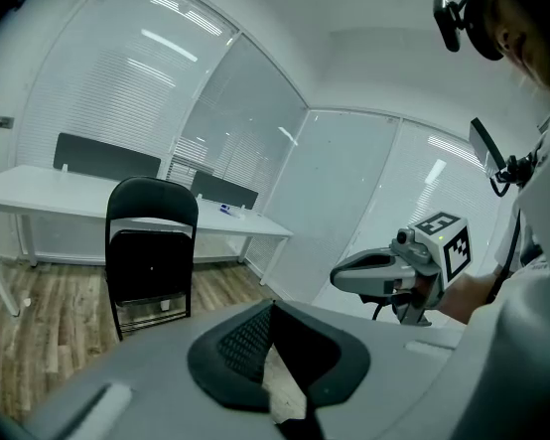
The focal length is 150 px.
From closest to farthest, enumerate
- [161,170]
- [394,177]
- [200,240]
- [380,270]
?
[380,270] → [161,170] → [394,177] → [200,240]

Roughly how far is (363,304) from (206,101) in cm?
225.1

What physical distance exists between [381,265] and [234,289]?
1560mm

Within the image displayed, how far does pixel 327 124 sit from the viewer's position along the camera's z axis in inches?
63.91

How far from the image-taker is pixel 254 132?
1.45 meters

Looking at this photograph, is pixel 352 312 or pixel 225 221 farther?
pixel 352 312

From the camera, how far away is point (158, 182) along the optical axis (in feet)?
1.88

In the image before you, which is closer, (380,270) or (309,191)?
(380,270)

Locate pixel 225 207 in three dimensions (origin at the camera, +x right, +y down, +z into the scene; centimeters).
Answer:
(-42.6, -11.5, 125.5)

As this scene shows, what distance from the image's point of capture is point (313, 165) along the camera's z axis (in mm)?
1676

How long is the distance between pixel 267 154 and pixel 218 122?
0.69 metres

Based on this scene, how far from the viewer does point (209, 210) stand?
1133 mm

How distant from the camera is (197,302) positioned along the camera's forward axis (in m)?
1.07

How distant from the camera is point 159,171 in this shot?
3.167ft

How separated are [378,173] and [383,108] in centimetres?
79.6

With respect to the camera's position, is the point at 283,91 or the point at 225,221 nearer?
the point at 225,221

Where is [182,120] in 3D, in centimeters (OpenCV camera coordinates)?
(-71.1, -78.4, 93.1)

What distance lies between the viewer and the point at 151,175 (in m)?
0.91

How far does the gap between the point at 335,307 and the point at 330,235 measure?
72.9 centimetres

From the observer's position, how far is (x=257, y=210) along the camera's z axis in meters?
1.95

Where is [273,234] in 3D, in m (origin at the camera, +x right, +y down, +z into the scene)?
(-0.014, 0.137, 1.369)

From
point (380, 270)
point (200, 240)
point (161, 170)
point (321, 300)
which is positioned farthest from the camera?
point (200, 240)

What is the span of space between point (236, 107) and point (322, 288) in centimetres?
195.6
